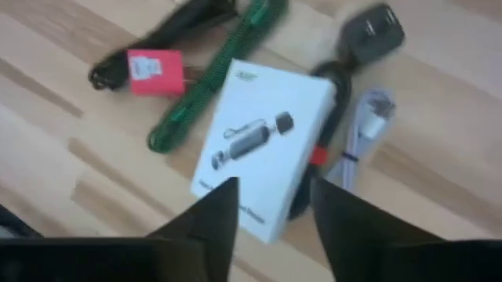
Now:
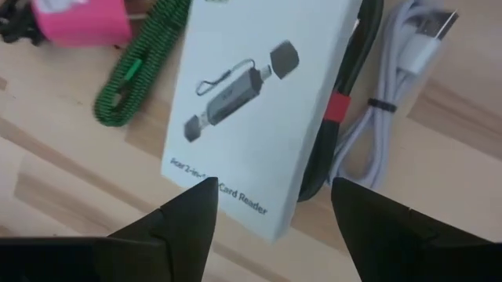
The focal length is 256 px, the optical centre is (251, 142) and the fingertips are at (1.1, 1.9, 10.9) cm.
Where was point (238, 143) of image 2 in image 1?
[250, 174]
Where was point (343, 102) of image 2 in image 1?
[321, 152]
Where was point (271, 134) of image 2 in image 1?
[271, 169]
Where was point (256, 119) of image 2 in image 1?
[263, 159]
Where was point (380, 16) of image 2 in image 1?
[348, 100]
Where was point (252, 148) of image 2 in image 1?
[259, 178]
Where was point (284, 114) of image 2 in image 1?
[281, 157]
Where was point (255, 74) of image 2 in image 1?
[264, 129]
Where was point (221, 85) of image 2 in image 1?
[241, 133]
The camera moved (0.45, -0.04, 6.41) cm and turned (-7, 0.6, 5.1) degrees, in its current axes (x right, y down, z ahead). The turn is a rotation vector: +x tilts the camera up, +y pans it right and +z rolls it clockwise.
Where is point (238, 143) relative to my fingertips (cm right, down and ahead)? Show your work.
In image 1: (250, 174)
Lens distortion: small
Corrected for the turn = (250, 174) rotated by (7, -0.6, -5.1) degrees = (249, 143)
Disparity in x = 249 - 238 = 11 px
Pixels from centre = 249 - 251 = -2 px
Depth = (focal length × move right - pixels from centre × move ahead) / disparity = (256 × 0.45 - (-2) × 6.41) / 11 = (115.2 - (-12.82)) / 11 = 128.02 / 11 = 11.6 cm
Right of the camera = (x - centre x) × depth / focal length = (238 - 251) × 11.6 / 256 = -0.6 cm
Down from the camera = (y - centre y) × depth / focal length = (143 - 142) × 11.6 / 256 = 0.0 cm
From the fingertips = (right, down, depth) - fingertips = (-0.6, 0.0, 11.6) - (1.1, 1.9, 10.9) = (-1.7, -1.9, 0.7) cm
Between the fingers? maybe
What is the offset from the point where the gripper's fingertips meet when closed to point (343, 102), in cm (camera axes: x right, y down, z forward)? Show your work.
In image 1: (321, 152)
Lens distortion: small
Corrected for the turn = (321, 152) rotated by (7, -0.6, -5.1) degrees = (318, 115)
Disparity in x = 318 - 343 = -25 px
Pixels from centre = 318 - 251 = 67 px
Depth = (focal length × move right - pixels from centre × move ahead) / disparity = (256 × 0.45 - 67 × 6.41) / (-25) = (115.2 - 429.47) / (-25) = -314.27 / (-25) = 12.6 cm
Right of the camera = (x - centre x) × depth / focal length = (343 - 251) × 12.6 / 256 = 4.5 cm
Down from the camera = (y - centre y) × depth / focal length = (102 - 142) × 12.6 / 256 = -2.0 cm
From the fingertips = (right, down, depth) - fingertips = (4.5, -2.0, 12.6) - (1.1, 1.9, 10.9) = (3.4, -3.9, 1.7) cm
Between the fingers? no
